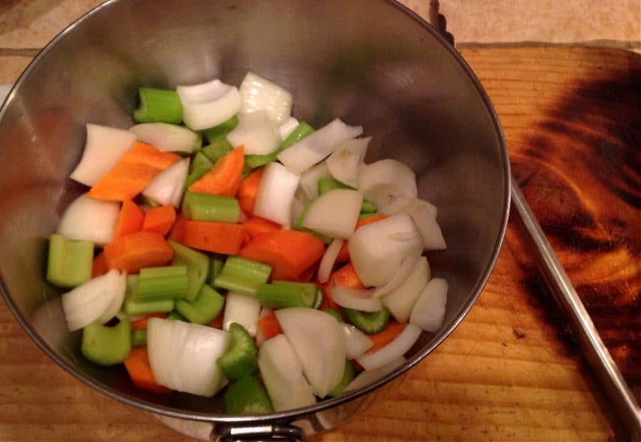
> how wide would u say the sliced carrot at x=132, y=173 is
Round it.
The physical width of the sliced carrot at x=132, y=173 comes out to 2 cm.
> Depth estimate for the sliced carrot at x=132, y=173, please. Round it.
From the lens, the sliced carrot at x=132, y=173 is about 42 cm away.
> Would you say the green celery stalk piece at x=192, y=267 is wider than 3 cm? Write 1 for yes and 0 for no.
0
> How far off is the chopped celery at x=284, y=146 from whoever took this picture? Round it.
The chopped celery at x=284, y=146 sits 46 cm from the camera.
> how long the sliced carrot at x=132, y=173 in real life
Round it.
The estimate for the length of the sliced carrot at x=132, y=173 is 4 cm.
